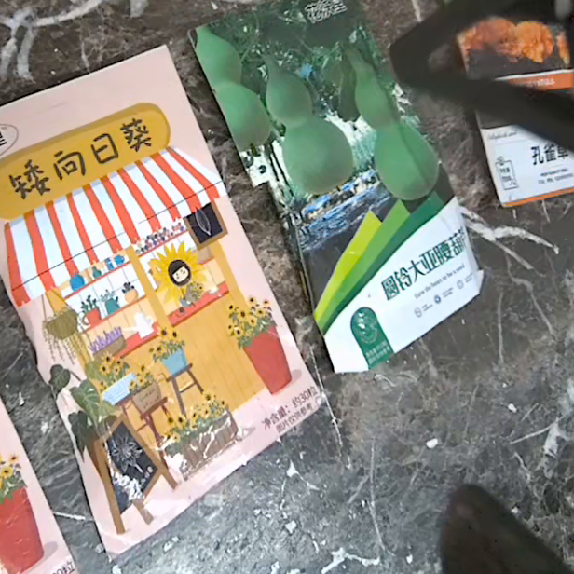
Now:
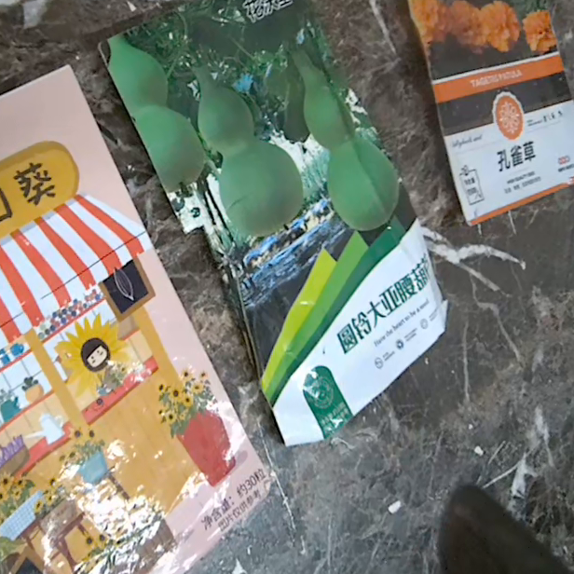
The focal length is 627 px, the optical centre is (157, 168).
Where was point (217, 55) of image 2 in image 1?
[283, 47]
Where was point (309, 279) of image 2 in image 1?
[357, 233]
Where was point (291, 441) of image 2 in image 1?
[340, 368]
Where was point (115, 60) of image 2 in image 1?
[200, 45]
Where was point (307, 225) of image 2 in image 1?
[356, 190]
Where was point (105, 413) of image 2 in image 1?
[186, 320]
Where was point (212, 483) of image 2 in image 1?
[272, 392]
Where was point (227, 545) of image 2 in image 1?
[283, 447]
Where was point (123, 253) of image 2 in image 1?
[203, 197]
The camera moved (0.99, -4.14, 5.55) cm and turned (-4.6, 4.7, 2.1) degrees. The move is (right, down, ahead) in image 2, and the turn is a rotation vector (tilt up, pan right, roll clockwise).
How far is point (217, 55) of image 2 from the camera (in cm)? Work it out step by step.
Same point in image 1: (283, 47)
Lens distortion: small, but non-square pixels can throw off triangulation
Depth by eye ≈ 26.5 cm
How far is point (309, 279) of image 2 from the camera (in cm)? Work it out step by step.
Same point in image 1: (357, 233)
Lens distortion: small, but non-square pixels can throw off triangulation
Depth by eye ≈ 26.1 cm
